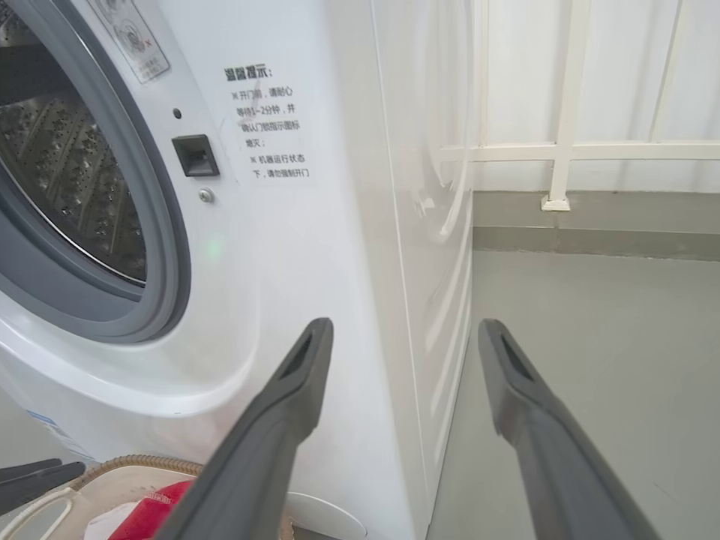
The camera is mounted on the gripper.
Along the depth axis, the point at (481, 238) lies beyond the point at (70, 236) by 529 mm.
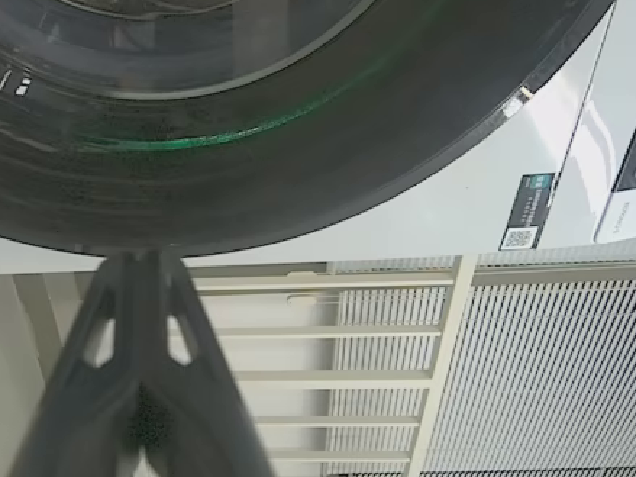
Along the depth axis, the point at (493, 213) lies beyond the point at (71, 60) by 60 mm.
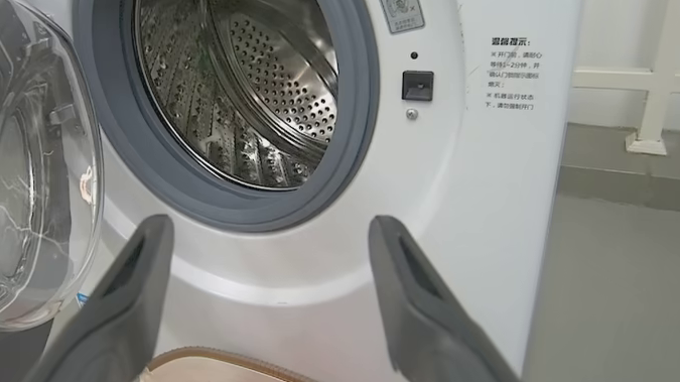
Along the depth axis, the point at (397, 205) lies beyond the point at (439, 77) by 59 mm.
